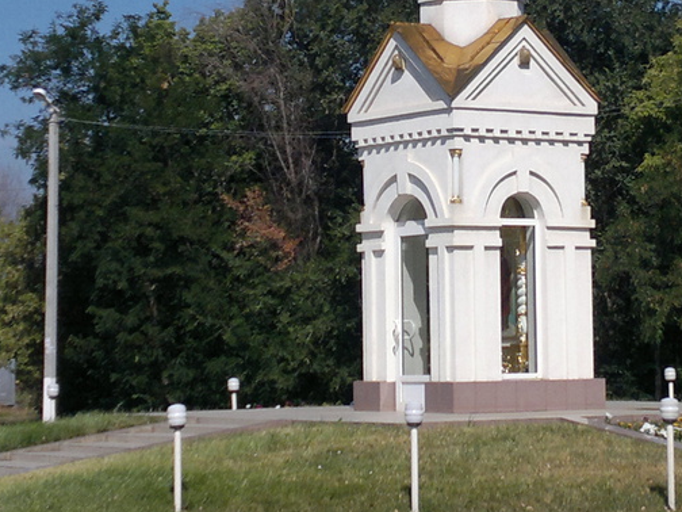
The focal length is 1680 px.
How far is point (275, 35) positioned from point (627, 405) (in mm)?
24470

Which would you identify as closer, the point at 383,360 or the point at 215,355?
the point at 383,360

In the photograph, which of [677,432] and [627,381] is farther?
[627,381]

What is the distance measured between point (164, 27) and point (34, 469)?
29.2 m

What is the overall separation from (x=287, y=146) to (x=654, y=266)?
1140 cm

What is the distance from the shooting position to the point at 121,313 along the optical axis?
4688 centimetres

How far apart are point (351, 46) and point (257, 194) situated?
16.7ft

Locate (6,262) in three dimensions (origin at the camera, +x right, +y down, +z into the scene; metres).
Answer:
(-11.71, 0.19, 59.89)

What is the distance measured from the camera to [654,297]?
4349cm

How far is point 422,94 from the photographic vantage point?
88.2 ft

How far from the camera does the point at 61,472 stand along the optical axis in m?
22.0

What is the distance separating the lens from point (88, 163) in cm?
4711

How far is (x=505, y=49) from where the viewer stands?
26.4 meters

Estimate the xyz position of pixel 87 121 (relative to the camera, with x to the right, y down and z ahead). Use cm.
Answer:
(-716, -382, 4793)

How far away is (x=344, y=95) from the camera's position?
48654mm

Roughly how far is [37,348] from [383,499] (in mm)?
34206

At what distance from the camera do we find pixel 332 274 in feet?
147

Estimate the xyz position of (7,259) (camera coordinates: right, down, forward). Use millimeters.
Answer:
(-11654, 91, 59817)

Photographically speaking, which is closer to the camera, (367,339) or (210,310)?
(367,339)

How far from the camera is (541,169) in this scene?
26.8 meters

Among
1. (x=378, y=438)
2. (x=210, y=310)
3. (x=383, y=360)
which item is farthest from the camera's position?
(x=210, y=310)

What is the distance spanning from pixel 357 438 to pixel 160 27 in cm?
2964

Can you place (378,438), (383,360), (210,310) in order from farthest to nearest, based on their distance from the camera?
(210,310), (383,360), (378,438)
